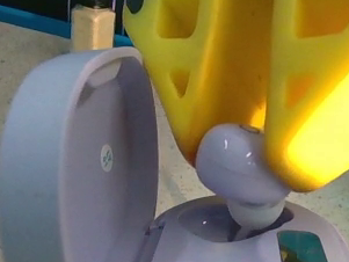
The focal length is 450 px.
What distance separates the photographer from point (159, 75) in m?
0.093

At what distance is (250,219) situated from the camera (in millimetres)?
83

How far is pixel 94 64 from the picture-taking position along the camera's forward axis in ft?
0.215

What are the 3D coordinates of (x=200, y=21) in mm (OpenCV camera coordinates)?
(5, -21, 89)

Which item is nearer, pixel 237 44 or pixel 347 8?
pixel 347 8

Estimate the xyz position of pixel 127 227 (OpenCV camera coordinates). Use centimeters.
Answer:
(-0.9, 1.8, 8.6)

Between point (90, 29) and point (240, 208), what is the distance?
21.13 inches

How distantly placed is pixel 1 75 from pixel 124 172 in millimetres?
551

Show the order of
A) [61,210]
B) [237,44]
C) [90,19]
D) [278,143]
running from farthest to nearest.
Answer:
[90,19]
[237,44]
[278,143]
[61,210]

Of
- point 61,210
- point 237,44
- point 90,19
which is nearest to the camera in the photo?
point 61,210

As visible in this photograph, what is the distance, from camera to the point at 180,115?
0.285ft

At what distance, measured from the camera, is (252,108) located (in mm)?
100

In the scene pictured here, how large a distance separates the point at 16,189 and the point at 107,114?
2.7 cm

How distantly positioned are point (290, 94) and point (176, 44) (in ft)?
0.092

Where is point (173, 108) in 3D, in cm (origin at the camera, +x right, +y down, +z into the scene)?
(0.0, -0.4, 8.8)

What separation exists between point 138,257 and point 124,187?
15mm

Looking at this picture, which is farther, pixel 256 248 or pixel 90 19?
pixel 90 19

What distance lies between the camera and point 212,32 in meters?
0.087

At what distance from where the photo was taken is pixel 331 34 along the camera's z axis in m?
0.078

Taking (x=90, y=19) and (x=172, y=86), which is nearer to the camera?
(x=172, y=86)

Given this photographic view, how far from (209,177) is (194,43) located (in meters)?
0.027

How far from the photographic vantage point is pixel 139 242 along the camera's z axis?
8.5cm

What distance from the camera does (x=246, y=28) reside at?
9.7 cm
